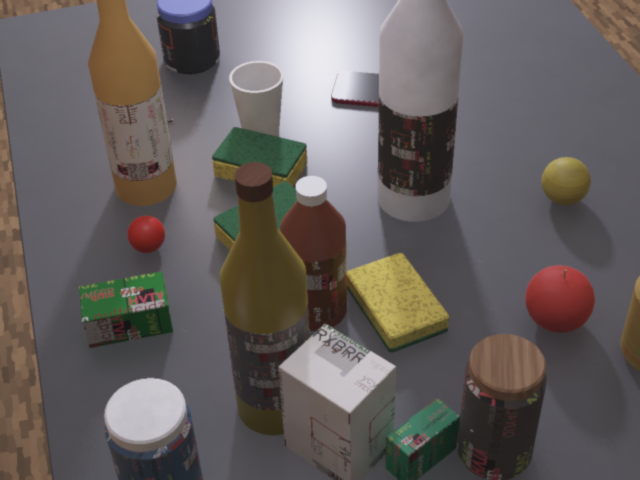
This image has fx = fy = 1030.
- pixel [68, 279] compared to the jar at [501, 406], nearer: jar at [501, 406]
- depth at the box at [422, 441] (m): 0.936
- the bottle at [261, 302] range from camera (m): 0.878
- measured depth of the cup at [258, 104] (m): 1.282
- camera depth of pixel [208, 34] (m): 1.417
- sensor-to-pixel [628, 67] distance (m): 1.435
- pixel [487, 442] distance to camera (m): 0.921
